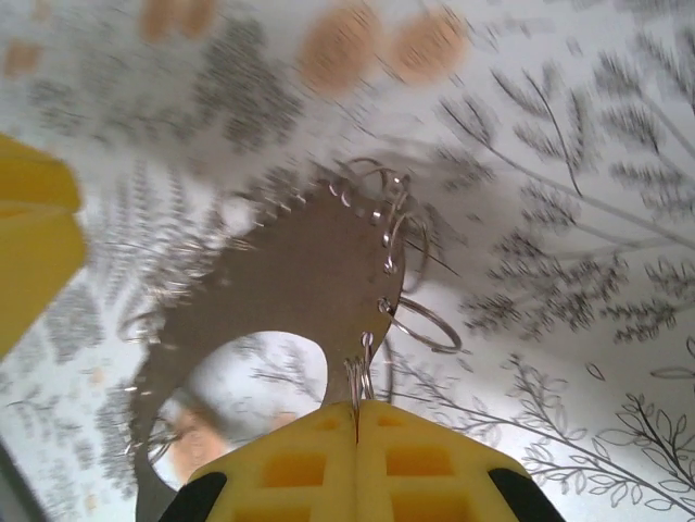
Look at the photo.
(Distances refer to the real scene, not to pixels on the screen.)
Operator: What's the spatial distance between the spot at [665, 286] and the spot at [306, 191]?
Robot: Estimated: 12.9 centimeters.
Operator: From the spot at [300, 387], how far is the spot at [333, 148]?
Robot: Around 9.9 centimeters, point to point.
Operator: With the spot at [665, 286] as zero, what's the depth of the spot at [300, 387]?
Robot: It's 6.0 centimeters farther away.
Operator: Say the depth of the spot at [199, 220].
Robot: I'd say 21.7 centimeters.
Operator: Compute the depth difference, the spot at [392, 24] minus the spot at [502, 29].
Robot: The gap is 2.3 centimeters.
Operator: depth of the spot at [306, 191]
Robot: 18.1 centimeters or so.
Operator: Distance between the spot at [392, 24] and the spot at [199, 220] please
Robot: ~12.9 centimeters
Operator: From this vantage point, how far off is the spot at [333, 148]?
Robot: That's 17.6 centimeters.
